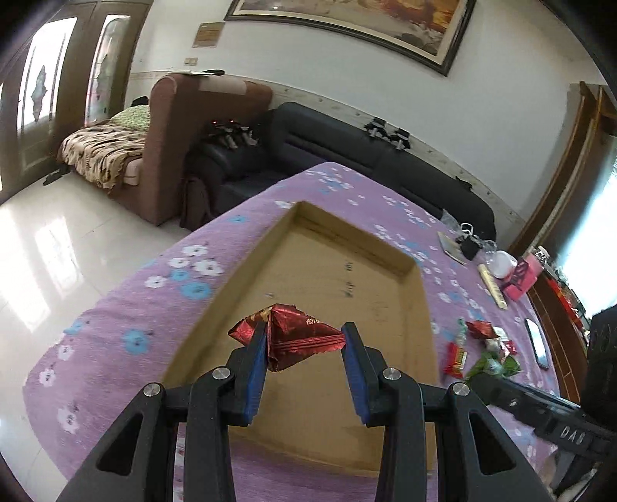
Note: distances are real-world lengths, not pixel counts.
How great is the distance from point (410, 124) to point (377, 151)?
397 millimetres

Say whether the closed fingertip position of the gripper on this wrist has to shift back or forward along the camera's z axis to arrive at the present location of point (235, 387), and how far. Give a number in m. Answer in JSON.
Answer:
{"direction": "back", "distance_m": 0.056}

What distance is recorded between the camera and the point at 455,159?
1364 millimetres

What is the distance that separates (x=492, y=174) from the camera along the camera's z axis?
1.293 meters

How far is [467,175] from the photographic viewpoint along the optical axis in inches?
54.75

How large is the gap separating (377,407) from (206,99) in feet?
4.500

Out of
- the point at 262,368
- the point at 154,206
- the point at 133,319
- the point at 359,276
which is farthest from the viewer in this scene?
the point at 154,206

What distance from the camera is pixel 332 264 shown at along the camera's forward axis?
312mm

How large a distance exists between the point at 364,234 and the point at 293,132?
4.516 ft

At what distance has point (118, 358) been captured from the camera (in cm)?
12.6

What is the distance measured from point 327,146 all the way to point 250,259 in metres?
1.422

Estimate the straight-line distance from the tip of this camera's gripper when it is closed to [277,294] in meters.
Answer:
0.113

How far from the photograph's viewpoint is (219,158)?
3.535 feet

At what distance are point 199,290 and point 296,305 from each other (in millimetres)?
97

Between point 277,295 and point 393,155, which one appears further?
point 393,155

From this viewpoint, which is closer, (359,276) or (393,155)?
(359,276)

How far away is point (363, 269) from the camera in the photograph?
328 millimetres

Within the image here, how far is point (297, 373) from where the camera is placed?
18.3 cm

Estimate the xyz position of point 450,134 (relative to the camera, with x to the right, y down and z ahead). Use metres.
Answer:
(1.055, -0.949, 1.282)

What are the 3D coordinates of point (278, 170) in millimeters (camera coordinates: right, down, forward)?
(-175, -629, 1466)

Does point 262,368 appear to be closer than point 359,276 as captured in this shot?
Yes

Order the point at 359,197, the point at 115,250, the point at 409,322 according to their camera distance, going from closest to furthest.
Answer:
1. the point at 409,322
2. the point at 359,197
3. the point at 115,250

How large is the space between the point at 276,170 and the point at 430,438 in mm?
1563

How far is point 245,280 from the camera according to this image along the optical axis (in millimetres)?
224

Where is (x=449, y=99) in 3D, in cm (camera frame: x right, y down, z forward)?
(102.7, -118.7, 113.6)

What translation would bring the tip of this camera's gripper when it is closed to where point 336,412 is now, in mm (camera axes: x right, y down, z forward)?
(26, 84, 36)

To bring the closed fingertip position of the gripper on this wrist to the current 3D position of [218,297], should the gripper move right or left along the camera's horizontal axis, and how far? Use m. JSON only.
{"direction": "left", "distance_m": 0.067}
